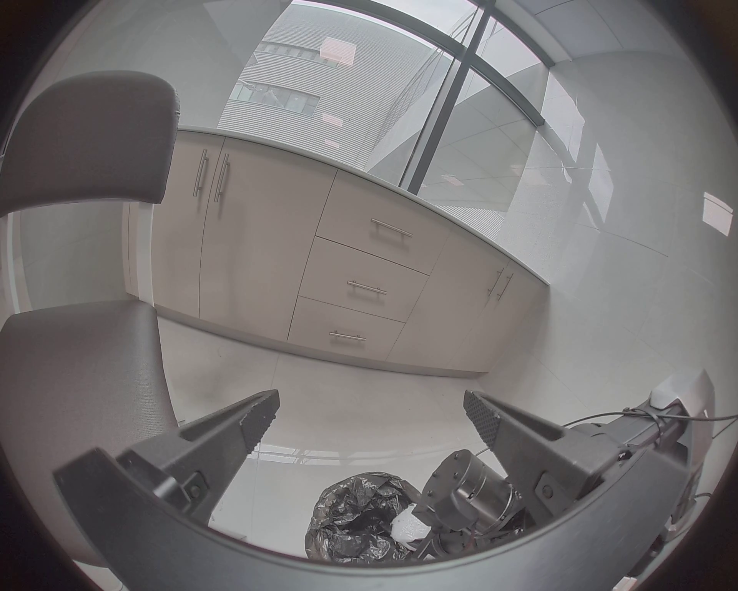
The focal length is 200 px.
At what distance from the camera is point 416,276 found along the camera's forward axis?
0.742 metres

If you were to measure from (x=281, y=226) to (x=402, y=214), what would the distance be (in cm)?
39.4

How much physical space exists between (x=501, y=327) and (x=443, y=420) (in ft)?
1.935

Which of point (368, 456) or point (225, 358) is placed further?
point (225, 358)

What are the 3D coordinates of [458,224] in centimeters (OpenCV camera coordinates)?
(33.5, -26.9, 68.0)

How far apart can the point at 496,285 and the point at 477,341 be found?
32.8 cm

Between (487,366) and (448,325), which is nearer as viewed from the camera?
(448,325)

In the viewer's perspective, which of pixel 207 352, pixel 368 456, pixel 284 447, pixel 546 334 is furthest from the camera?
pixel 546 334

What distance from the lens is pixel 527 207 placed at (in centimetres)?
111.0

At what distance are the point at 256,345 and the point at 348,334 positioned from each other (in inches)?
17.02

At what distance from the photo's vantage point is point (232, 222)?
537 mm

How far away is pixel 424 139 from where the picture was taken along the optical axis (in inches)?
36.35

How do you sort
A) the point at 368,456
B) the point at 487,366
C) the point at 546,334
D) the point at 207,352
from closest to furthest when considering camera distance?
the point at 368,456
the point at 207,352
the point at 546,334
the point at 487,366

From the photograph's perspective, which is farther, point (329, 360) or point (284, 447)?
point (329, 360)

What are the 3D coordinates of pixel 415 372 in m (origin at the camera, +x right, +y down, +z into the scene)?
(0.264, 0.428, 1.070)

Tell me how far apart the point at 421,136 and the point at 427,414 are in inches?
59.36

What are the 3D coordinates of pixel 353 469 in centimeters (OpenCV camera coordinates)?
(-5.0, 54.7, 50.5)

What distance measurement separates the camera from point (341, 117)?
86.4 cm

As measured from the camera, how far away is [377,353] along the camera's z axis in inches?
34.63

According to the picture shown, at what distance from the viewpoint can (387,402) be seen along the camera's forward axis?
2.708 feet

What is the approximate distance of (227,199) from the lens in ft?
1.650

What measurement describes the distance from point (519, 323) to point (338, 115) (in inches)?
62.66

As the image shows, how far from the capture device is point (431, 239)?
686 mm
